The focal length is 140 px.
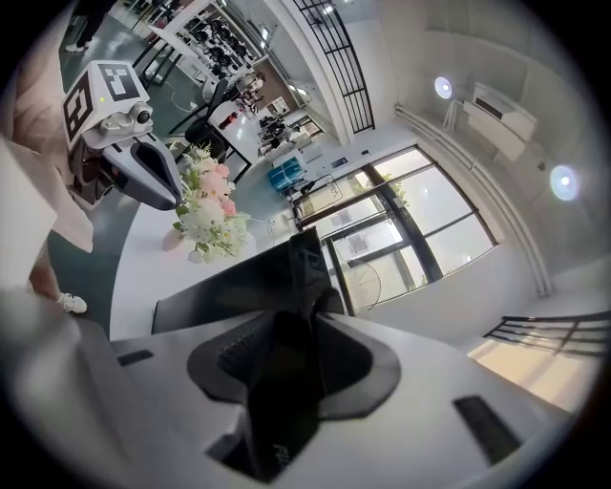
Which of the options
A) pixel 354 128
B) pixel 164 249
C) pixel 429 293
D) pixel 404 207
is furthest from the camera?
pixel 354 128

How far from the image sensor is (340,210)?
12.415 feet

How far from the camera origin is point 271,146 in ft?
14.822

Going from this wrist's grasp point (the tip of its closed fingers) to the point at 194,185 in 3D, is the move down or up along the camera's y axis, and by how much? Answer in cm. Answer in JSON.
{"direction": "up", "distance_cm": 18.3}

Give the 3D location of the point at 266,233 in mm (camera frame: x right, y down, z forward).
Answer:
(-588, -147, 2636)

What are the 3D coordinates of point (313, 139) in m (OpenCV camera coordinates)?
(0.570, -3.812, 4.746)

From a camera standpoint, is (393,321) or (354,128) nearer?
(393,321)

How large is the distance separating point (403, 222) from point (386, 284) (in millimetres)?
1466

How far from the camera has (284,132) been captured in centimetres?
430.3

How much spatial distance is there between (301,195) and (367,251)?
8.694 ft

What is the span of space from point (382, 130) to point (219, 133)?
4.997 metres

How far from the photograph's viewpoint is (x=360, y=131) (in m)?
3.870

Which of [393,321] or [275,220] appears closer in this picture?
[393,321]

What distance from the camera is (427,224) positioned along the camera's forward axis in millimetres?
2626

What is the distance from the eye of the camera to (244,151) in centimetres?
129.0

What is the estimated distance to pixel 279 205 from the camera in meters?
3.669

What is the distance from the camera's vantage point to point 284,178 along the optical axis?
12.033 feet

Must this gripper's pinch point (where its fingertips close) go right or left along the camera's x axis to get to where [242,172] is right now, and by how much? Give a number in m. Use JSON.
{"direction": "left", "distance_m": 0.583}

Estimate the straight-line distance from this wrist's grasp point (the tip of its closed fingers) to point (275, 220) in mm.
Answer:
3136

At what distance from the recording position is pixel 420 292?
6.856 feet

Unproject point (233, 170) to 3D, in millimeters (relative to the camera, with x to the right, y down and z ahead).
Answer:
(-1206, -1317, 2389)

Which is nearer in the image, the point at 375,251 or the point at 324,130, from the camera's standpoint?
the point at 375,251

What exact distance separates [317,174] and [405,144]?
2.855 meters

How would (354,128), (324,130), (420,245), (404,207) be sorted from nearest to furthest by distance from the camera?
(420,245) → (404,207) → (354,128) → (324,130)

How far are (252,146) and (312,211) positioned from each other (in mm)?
2827

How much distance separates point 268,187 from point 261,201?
0.868 metres

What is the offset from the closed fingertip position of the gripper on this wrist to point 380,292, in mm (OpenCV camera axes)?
(1667, 988, 2494)
